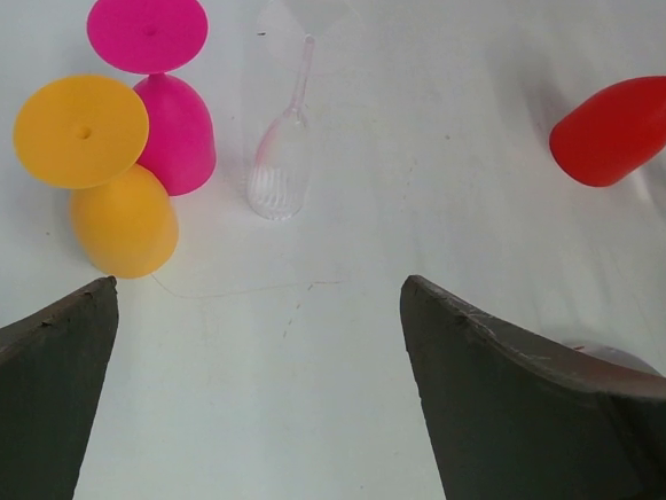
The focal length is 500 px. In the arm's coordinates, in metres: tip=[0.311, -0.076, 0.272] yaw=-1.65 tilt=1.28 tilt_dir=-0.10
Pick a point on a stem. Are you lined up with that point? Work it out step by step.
Stem: pixel (307, 40)
Spot straight below the gripper: (237, 381)
Gap right in the image ≈ 0.033 m
Gap up in the image ≈ 0.159 m
Image right, in the arm's axes = (cos(yaw), sin(yaw)) = (cos(-1.65), sin(-1.65)) = (-0.079, -0.997)
Image up, in the arm's axes = (-sin(yaw), cos(yaw)) = (0.997, -0.079)
Move = gap right × image right + gap up × image up = 0.033 × (-0.079, -0.997) + 0.159 × (0.997, -0.079) = (0.156, -0.045) m
New position = tip + move = (0.311, -0.076) + (0.156, -0.045) = (0.467, -0.121) m
Distance to move = √(0.156² + (-0.045)²) = 0.162 m
Lined up (within 0.02 m)? 0.162 ≥ 0.02, so no
